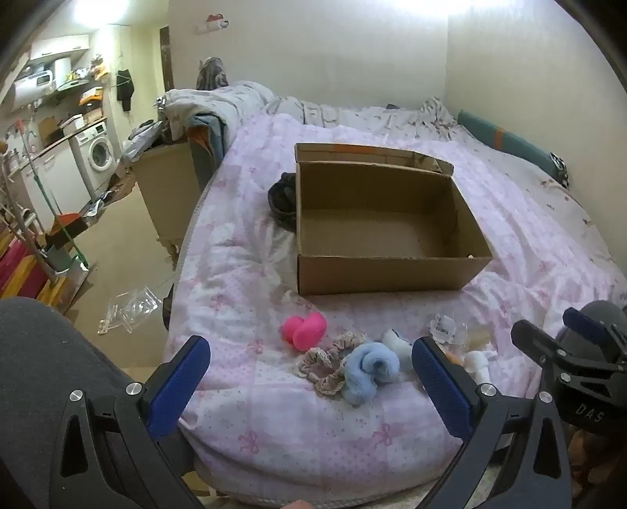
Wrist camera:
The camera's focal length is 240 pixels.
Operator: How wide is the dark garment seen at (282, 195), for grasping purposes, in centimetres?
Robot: Best guess: 5.4 centimetres.
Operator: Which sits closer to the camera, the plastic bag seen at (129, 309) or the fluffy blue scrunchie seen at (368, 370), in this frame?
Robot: Should be the fluffy blue scrunchie.
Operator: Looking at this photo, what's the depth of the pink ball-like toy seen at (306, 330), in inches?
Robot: Roughly 10.1 inches from the viewpoint.
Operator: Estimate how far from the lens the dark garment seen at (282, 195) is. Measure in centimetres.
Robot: About 45.0 centimetres from the camera.
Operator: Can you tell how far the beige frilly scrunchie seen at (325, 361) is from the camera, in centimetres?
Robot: Maybe 23.5 centimetres.
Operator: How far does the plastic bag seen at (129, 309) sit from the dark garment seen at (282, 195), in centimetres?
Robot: Around 93.3 centimetres, point to point.
